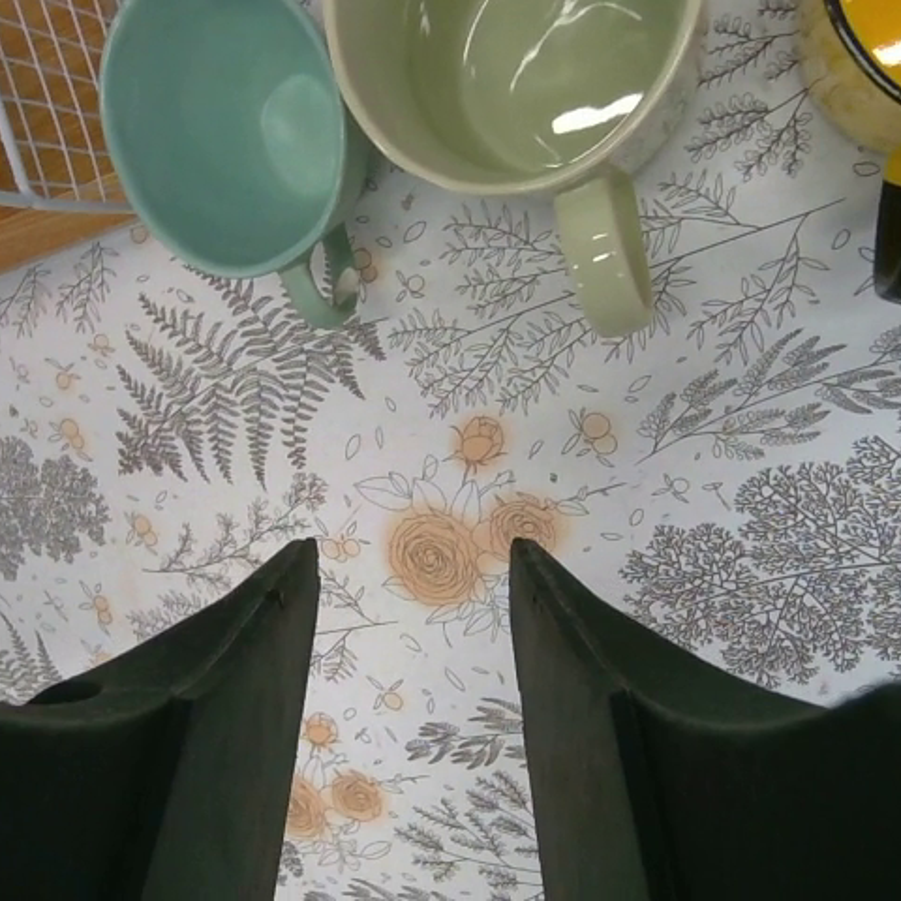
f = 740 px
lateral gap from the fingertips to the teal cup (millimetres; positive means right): -67
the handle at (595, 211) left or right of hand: right
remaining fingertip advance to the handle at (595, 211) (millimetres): 78
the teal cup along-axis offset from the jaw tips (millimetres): 182
